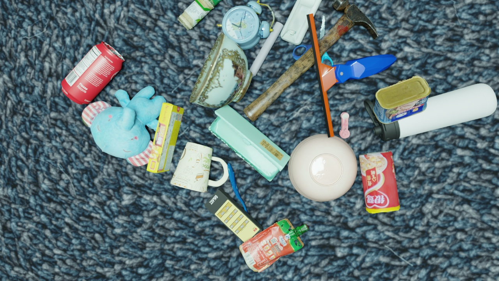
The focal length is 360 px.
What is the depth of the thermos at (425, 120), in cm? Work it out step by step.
Edge pixels: (371, 120), (497, 102)
Actual size parallel to the image plane ≈ 26.1 cm
Size in pixels = √((497 - 371)² + (120 - 102)²) = 127 px
Distance from the camera = focal length × actual size / size in pixels = 360 × 26.1 / 127 = 74.0 cm
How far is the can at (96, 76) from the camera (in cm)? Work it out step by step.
Edge pixels: (114, 49), (69, 98)
Actual size parallel to the image plane ≈ 15.4 cm
Size in pixels = √((114 - 69)² + (98 - 49)²) = 67 px
Distance from the camera = focal length × actual size / size in pixels = 360 × 15.4 / 67 = 82.7 cm
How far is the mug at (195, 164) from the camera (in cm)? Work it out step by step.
Edge pixels: (178, 162), (228, 178)
Actual size parallel to the image plane ≈ 11.6 cm
Size in pixels = √((228 - 178)² + (178 - 162)²) = 52 px
Distance from the camera = focal length × actual size / size in pixels = 360 × 11.6 / 52 = 80.3 cm
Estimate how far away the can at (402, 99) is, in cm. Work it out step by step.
Edge pixels: (373, 110), (430, 89)
Actual size parallel to the image plane ≈ 11.8 cm
Size in pixels = √((430 - 373)² + (110 - 89)²) = 61 px
Distance from the camera = focal length × actual size / size in pixels = 360 × 11.8 / 61 = 69.6 cm
